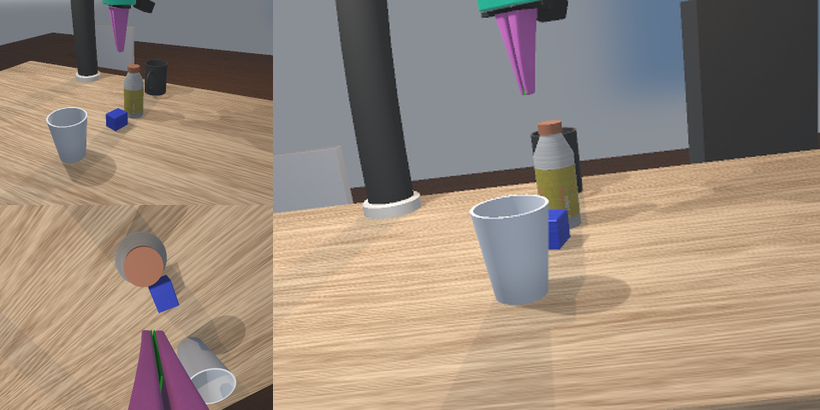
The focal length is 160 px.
depth excess of the block at [163, 294] over the bottle at [141, 258] (cm) ... 11.5
nearest pick (the cup at [203, 361], the surface at [255, 296]) ... cup at [203, 361]
farther item, the surface at [80, 373] vs the surface at [32, 225] ... surface at [80, 373]
the surface at [26, 244] z-depth (cm) ... 23.7
distance the bottle at [141, 258] to the surface at [26, 244] (cm) ... 21.0
the surface at [44, 318] depth from viewpoint (cm) ... 28.7
the surface at [163, 312] distance to camera (cm) ... 28.8
